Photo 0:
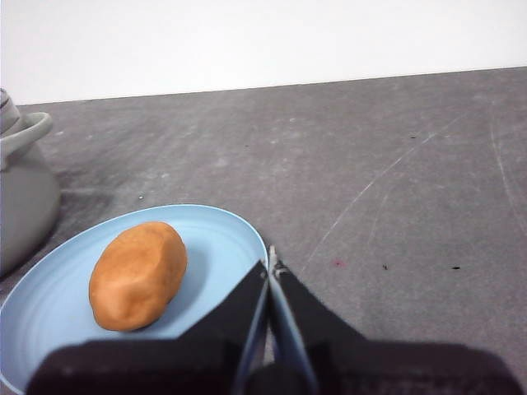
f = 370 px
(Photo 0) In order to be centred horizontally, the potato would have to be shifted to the right.
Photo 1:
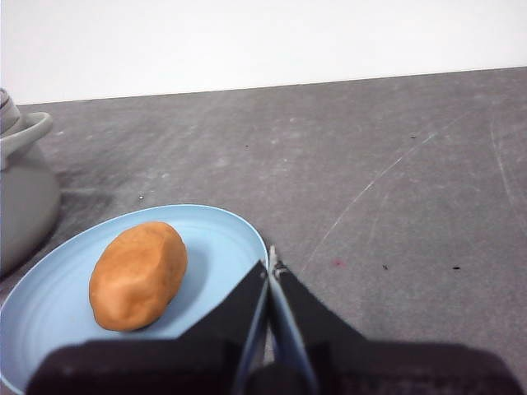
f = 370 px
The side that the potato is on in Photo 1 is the left.
